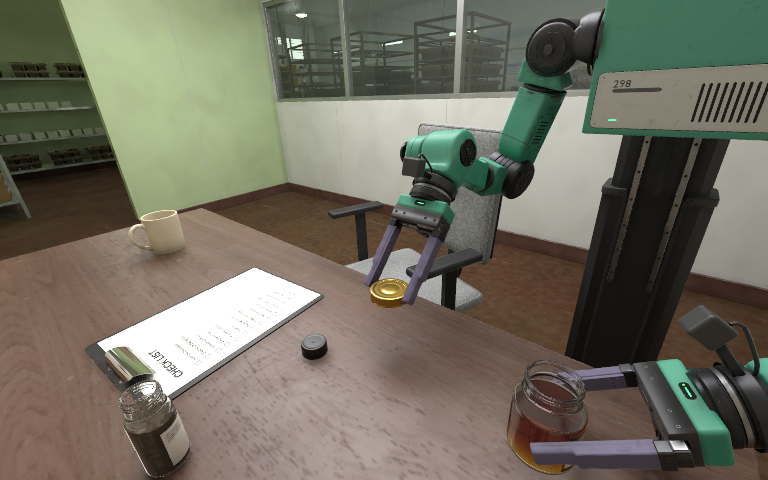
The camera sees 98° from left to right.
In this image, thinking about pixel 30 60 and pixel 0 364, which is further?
pixel 30 60

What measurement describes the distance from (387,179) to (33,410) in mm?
2792

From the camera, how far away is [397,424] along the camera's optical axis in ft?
1.301

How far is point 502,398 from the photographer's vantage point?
0.424 m

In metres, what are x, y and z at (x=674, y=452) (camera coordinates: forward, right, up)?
(0.269, 0.233, -0.170)

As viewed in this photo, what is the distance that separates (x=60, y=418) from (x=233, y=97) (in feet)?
11.789

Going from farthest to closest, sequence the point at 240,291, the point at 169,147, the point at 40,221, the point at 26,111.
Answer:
the point at 26,111 > the point at 40,221 > the point at 169,147 > the point at 240,291

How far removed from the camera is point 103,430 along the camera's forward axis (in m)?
0.404

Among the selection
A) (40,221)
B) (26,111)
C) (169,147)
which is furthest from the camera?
(26,111)

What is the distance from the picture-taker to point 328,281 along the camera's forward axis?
704 millimetres

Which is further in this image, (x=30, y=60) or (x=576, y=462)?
(x=30, y=60)

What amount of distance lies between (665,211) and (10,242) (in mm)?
4469

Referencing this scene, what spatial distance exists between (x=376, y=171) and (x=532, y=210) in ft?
4.698

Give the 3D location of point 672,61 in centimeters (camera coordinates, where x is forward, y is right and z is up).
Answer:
(48.8, 42.0, 26.0)

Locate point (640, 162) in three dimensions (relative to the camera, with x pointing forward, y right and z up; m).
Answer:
(0.692, 0.530, 0.160)

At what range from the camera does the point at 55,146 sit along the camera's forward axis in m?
5.553

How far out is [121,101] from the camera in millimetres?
2738

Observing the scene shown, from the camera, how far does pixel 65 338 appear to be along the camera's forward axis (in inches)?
22.25

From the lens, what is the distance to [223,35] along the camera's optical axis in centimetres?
319.6

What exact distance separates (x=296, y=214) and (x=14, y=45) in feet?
18.236

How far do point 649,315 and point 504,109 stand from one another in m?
1.775

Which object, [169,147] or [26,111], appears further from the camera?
[26,111]

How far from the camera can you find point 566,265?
2.199 m
